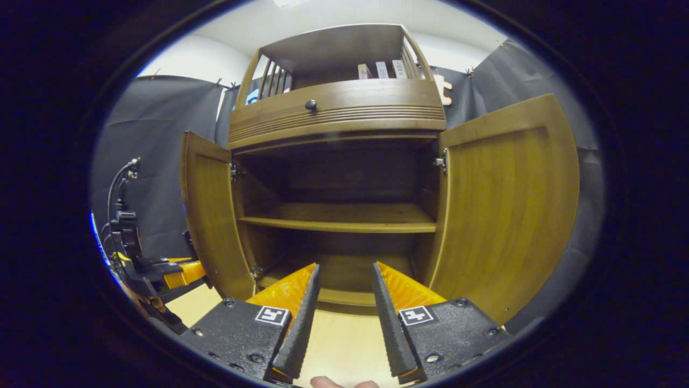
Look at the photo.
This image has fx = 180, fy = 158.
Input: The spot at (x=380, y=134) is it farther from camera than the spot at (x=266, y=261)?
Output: no
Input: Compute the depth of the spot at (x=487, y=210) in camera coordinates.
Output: 6.2 inches
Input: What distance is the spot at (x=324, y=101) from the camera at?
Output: 11.9 inches
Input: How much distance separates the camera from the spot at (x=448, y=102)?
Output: 28.3 inches
